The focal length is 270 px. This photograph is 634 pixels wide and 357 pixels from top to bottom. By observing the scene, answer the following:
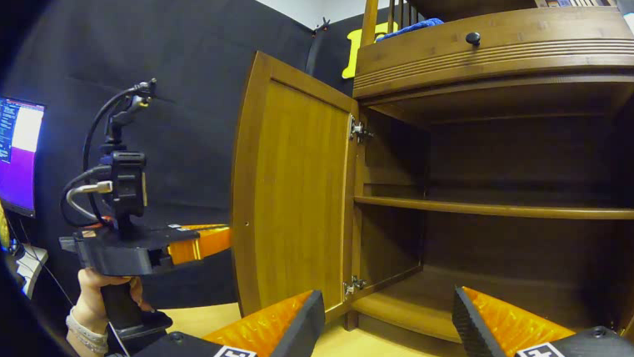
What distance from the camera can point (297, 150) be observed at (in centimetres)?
42.5

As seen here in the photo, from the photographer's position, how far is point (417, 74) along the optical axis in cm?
41.9

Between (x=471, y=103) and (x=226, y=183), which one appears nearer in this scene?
(x=471, y=103)

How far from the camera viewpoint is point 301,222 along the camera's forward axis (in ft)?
1.43

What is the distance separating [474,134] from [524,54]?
0.40 metres

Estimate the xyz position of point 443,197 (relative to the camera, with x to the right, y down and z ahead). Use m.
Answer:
(0.356, 0.063, 0.694)

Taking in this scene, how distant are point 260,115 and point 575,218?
0.47 metres

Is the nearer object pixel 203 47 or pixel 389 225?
pixel 389 225

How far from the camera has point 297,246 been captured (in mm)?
430

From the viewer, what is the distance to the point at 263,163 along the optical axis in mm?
380

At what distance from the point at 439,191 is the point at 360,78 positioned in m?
0.43

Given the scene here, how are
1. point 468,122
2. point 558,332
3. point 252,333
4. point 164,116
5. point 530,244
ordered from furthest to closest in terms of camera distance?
point 164,116 → point 468,122 → point 530,244 → point 252,333 → point 558,332

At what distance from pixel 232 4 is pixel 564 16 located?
1.24 meters

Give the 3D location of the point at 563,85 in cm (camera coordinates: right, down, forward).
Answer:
(34.6, -15.9, 24.0)

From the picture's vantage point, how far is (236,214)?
0.35 metres

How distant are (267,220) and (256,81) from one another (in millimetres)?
226

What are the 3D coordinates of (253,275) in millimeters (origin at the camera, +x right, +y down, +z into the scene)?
(-100, 157, 362)

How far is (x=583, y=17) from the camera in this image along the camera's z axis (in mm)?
173

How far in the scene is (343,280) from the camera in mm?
514

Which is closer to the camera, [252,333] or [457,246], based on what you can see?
[252,333]

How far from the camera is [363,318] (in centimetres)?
59.8

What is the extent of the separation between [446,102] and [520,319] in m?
0.48

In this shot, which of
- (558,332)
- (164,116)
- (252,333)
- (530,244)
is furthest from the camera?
(164,116)
